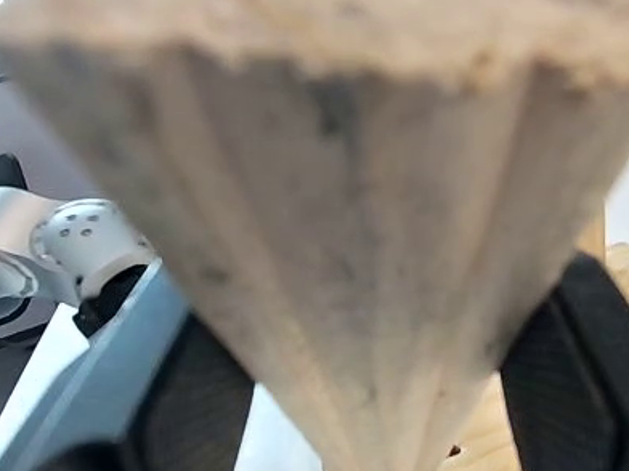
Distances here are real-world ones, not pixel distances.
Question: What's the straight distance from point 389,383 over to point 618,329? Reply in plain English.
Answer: My estimate is 1.3 inches.

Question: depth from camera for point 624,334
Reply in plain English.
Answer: Somewhere near 2.3 inches.

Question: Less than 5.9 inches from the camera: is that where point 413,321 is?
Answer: Yes

